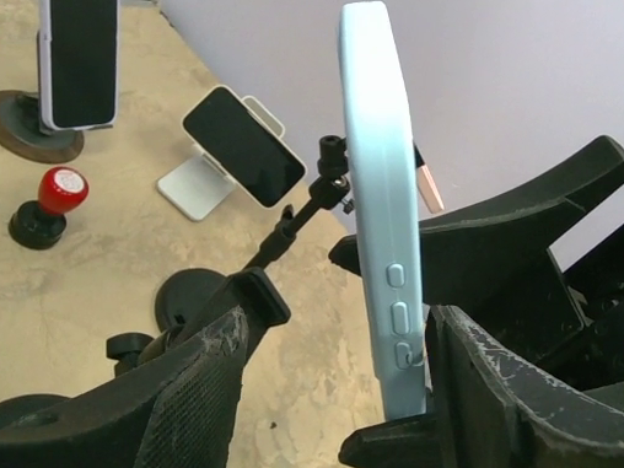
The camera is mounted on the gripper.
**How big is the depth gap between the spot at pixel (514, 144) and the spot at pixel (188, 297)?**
The spot at pixel (514, 144) is farther by 8.0 inches.

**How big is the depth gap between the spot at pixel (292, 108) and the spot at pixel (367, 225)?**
The spot at pixel (292, 108) is farther by 31.2 inches.

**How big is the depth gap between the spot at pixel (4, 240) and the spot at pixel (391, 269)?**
The spot at pixel (4, 240) is farther by 14.6 inches.

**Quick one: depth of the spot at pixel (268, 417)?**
Estimated at 21.3 inches.

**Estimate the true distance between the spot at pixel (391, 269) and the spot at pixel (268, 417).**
It comes to 18.6 inches.

